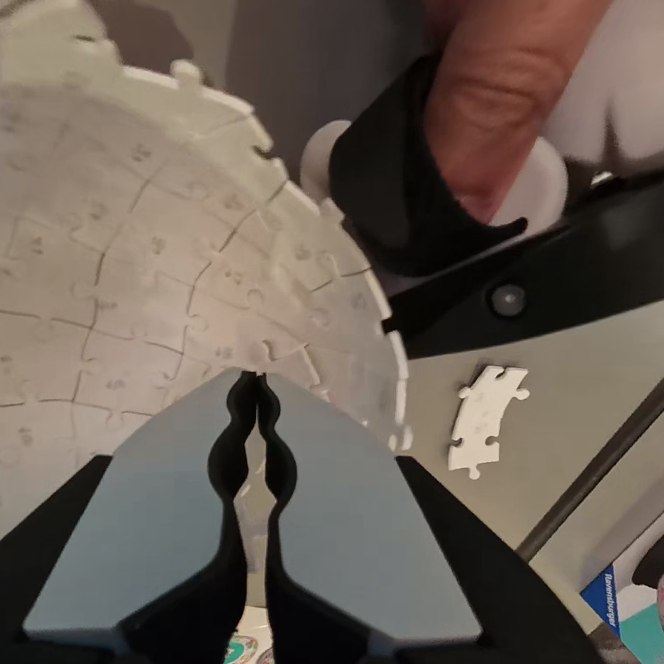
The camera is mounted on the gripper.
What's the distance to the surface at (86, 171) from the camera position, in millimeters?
99

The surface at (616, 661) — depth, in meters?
2.546

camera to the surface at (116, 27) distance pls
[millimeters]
126

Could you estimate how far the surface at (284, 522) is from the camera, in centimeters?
7.5

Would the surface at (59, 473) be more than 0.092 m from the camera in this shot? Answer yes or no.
Yes.

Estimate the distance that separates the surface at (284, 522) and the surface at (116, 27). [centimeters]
12.7

